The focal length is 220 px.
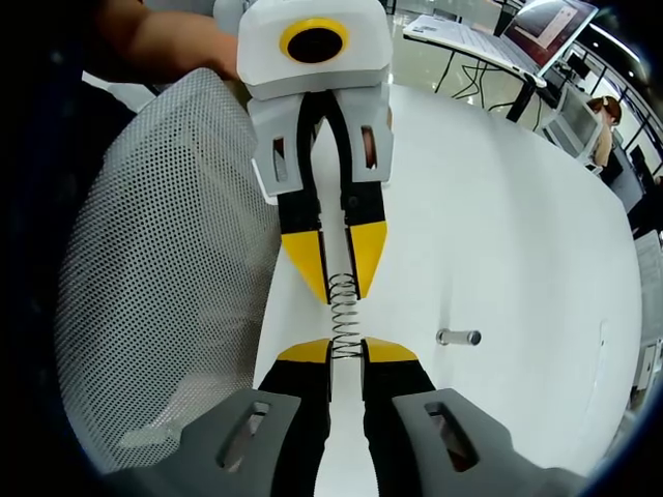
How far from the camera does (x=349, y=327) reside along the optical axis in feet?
0.614

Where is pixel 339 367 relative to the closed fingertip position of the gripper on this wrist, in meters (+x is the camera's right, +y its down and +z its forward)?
(-0.005, 0.048, 0.048)

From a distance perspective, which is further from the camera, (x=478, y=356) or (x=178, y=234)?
(x=478, y=356)

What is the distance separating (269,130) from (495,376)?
11.66 inches

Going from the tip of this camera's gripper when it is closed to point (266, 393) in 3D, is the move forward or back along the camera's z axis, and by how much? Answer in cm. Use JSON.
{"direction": "back", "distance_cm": 7.0}

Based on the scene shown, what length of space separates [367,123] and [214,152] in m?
0.139

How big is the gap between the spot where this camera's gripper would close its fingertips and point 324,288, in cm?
3.9

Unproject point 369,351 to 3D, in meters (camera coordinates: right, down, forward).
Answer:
(0.013, 0.050, 0.093)

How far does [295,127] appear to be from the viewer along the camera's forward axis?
0.107m

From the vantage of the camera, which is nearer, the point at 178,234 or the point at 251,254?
the point at 178,234

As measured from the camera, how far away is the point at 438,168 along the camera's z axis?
0.849ft

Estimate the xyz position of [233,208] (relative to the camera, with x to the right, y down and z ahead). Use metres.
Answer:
(-0.105, -0.035, 0.196)

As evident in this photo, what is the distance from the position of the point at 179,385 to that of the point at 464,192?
0.379m

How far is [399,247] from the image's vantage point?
0.216m

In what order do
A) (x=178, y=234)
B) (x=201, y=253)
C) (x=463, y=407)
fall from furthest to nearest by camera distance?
(x=201, y=253) > (x=178, y=234) > (x=463, y=407)

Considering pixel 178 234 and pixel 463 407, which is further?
pixel 178 234

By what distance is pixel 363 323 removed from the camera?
0.188 m

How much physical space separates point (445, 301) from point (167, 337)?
259 millimetres

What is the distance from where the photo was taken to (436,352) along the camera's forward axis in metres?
0.176

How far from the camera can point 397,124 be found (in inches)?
11.49

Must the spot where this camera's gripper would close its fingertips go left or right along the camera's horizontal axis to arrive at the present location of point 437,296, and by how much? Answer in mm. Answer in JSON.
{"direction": "right", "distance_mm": 91}

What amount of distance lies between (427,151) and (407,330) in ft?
0.767

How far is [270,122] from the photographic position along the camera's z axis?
105mm

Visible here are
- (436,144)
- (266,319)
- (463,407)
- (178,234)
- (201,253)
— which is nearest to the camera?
(463,407)

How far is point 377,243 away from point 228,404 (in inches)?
3.96

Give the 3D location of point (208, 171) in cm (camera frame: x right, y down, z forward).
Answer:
(-11.6, -6.4, 16.0)

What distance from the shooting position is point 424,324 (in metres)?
0.187
